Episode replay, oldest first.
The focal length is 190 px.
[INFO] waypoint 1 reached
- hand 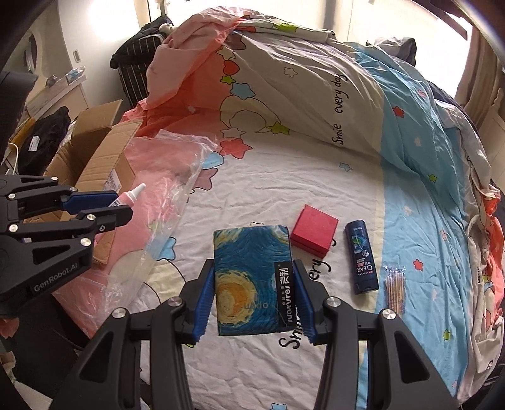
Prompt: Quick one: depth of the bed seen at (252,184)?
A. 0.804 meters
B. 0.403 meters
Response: B

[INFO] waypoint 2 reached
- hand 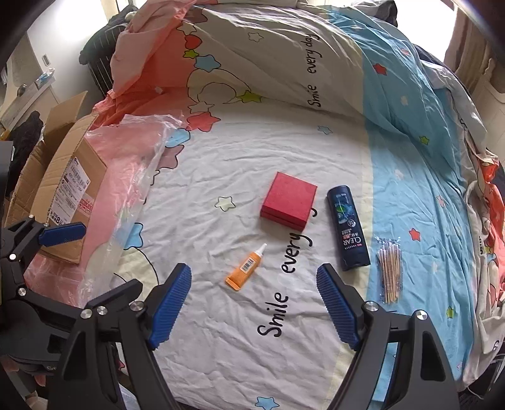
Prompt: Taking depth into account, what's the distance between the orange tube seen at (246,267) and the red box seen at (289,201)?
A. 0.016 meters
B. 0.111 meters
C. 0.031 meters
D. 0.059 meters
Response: B

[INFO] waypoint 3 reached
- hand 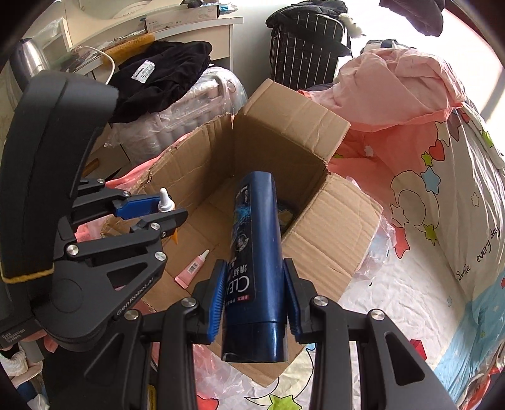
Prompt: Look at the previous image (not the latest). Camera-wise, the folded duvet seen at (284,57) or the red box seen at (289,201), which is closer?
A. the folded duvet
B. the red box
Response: B

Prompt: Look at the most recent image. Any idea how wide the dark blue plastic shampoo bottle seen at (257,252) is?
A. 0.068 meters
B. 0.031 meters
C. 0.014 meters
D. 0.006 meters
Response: B

